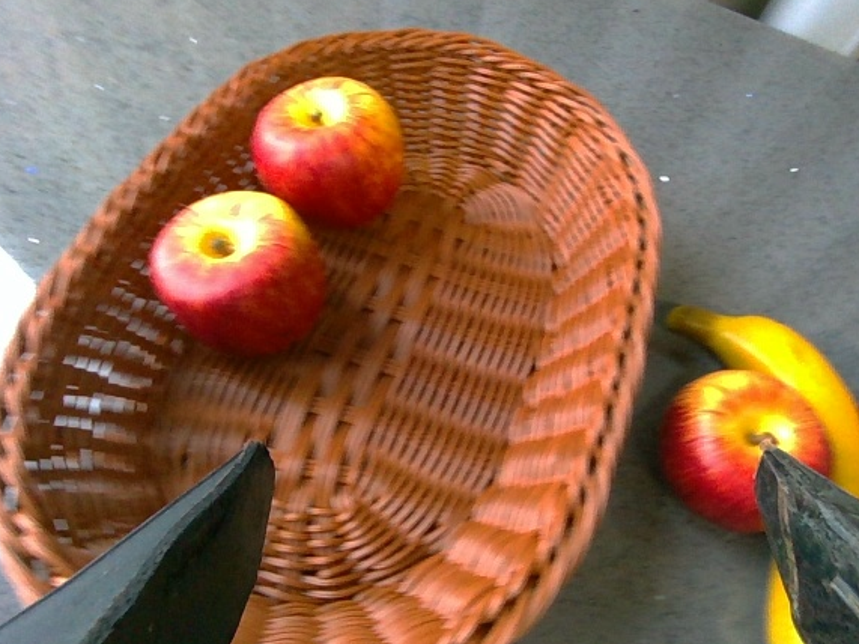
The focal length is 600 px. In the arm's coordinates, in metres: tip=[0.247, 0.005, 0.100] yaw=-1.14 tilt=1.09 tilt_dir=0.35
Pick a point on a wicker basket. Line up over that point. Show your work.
Wicker basket: pixel (443, 426)
Where the gripper would land: (412, 601)
Gap right in the image ≈ 0.012 m
Gap up in the image ≈ 0.078 m
Image right, in the arm's axes = (cos(yaw), sin(yaw)) = (cos(-1.14), sin(-1.14)) = (0.418, -0.909)
Image up, in the arm's axes = (-sin(yaw), cos(yaw)) = (0.909, 0.418)
Move = gap right * image right + gap up * image up = 0.012 * (0.418, -0.909) + 0.078 * (0.909, 0.418) = (0.076, 0.022) m
New position = tip + move = (0.247, 0.005) + (0.076, 0.022) = (0.323, 0.027) m
Distance to move = sqrt(0.076^2 + 0.022^2) = 0.079 m
Already lined up (within 0.02 m)? 0.079 >= 0.02, so no
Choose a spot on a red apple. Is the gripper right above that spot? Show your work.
Red apple: pixel (235, 262)
Where the gripper would land: (412, 601)
Gap right in the image ≈ -0.084 m
Gap up in the image ≈ 0.118 m
Image right, in the arm's axes = (cos(yaw), sin(yaw)) = (cos(-1.14), sin(-1.14)) = (0.418, -0.909)
Image up, in the arm's axes = (-sin(yaw), cos(yaw)) = (0.909, 0.418)
Move = gap right * image right + gap up * image up = -0.084 * (0.418, -0.909) + 0.118 * (0.909, 0.418) = (0.072, 0.126) m
New position = tip + move = (0.247, 0.005) + (0.072, 0.126) = (0.319, 0.131) m
Distance to move = sqrt(0.072^2 + 0.126^2) = 0.145 m
Lined up (within 0.02 m)? 0.145 >= 0.02, so no
